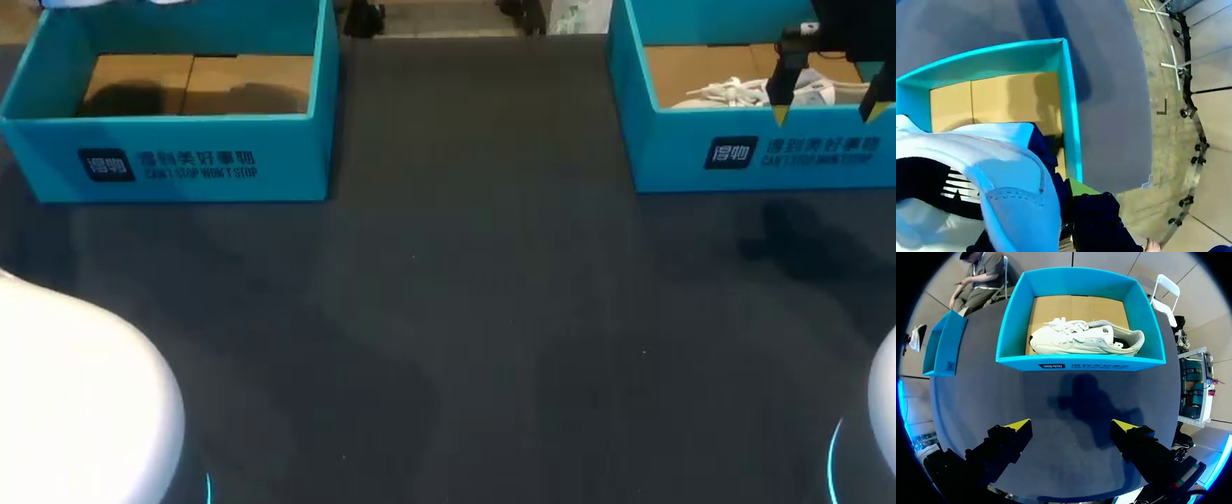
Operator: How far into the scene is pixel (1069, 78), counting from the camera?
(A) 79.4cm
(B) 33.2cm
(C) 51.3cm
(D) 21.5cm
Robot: (D)
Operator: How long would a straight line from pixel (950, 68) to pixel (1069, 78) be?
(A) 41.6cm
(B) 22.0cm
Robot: (B)
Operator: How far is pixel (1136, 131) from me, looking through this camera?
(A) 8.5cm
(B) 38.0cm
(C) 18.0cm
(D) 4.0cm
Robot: (B)
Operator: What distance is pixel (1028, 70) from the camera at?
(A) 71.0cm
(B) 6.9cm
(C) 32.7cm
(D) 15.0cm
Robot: (C)
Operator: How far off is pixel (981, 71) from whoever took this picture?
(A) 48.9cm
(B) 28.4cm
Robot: (B)
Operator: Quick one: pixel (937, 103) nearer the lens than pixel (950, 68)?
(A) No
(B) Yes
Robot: (A)
